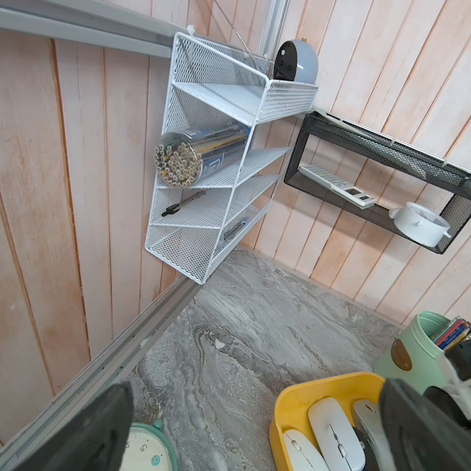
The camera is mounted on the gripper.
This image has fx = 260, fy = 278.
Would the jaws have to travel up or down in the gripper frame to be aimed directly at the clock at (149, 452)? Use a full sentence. In the end effector's frame, pointing straight at the clock at (149, 452) requires the gripper to move down.
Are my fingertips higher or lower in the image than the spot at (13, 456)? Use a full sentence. The fingertips are higher in the image.
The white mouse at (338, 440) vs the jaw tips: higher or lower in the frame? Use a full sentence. The white mouse at (338, 440) is lower in the frame.
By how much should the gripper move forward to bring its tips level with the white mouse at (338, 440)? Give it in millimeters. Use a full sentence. The remaining forward travel before the fingers are even with the white mouse at (338, 440) is 154 millimeters.
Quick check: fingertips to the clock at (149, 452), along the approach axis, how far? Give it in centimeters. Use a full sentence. The forward distance from the fingertips along the tool axis to the clock at (149, 452) is 11.9 centimeters.
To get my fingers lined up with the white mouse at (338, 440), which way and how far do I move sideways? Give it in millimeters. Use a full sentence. To line the gripper up with the white mouse at (338, 440), it needs to move 117 millimeters to the right.
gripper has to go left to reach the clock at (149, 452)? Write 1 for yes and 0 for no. 1
